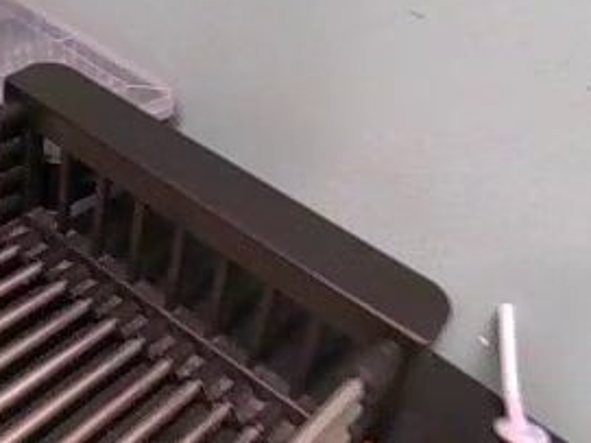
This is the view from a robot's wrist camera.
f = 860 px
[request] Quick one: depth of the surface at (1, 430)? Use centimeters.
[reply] Maybe 32.5 cm.
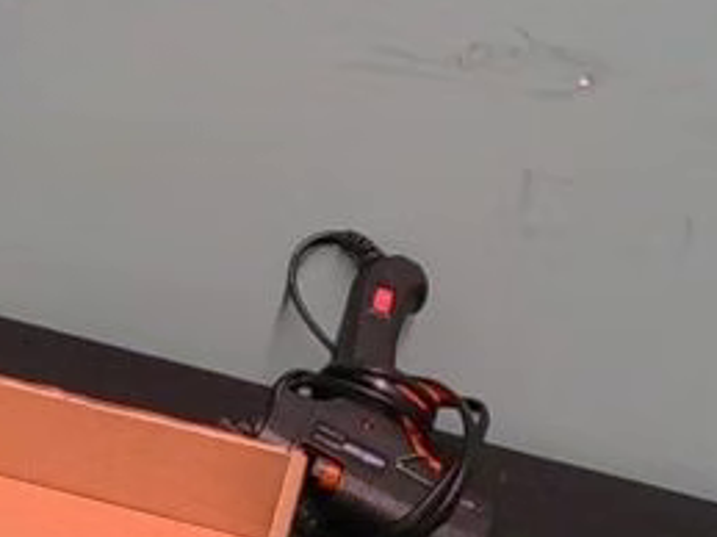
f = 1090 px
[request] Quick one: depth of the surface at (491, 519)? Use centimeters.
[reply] Maybe 36.8 cm.
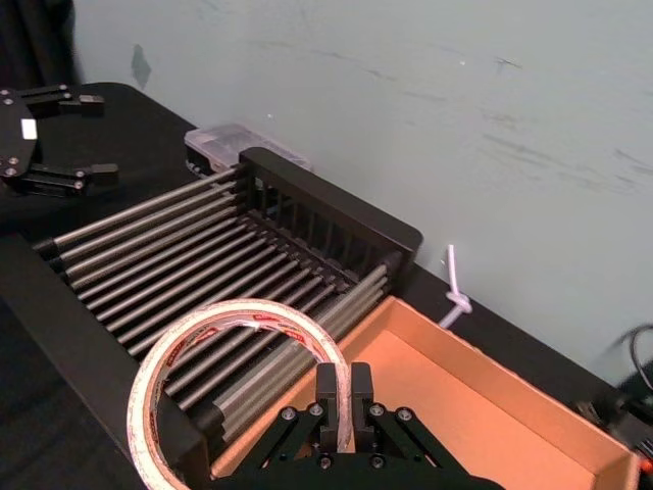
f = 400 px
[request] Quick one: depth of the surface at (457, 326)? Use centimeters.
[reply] Maybe 39.0 cm.
